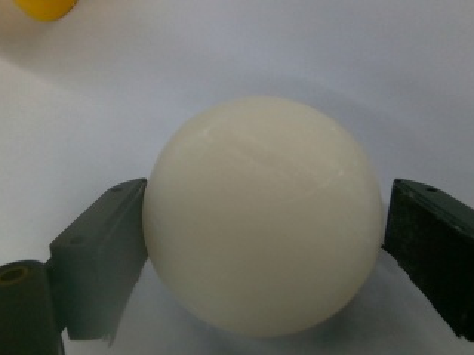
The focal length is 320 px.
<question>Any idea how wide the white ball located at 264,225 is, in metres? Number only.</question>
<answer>0.058</answer>
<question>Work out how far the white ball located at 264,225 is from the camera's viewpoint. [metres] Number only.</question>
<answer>0.072</answer>
